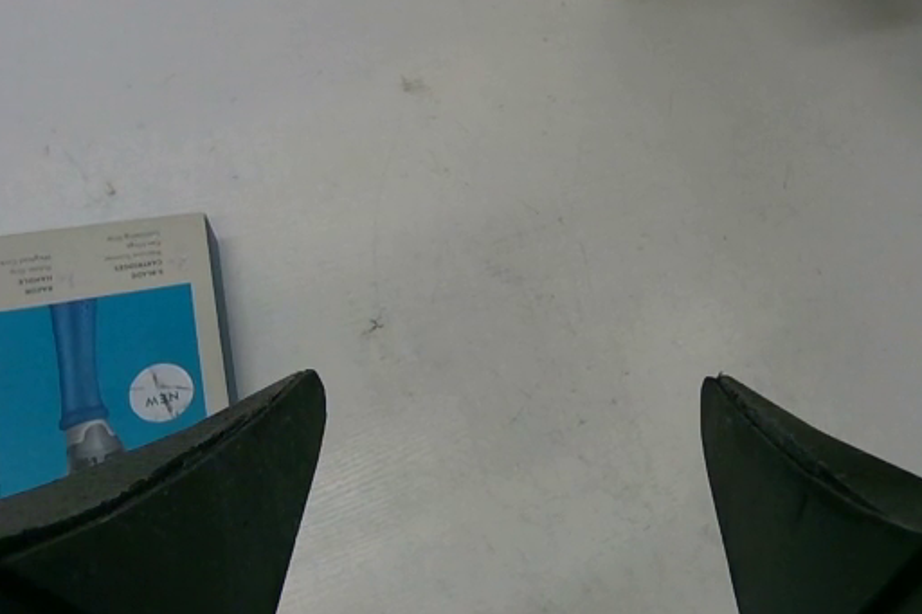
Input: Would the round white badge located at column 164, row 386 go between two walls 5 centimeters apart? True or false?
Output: True
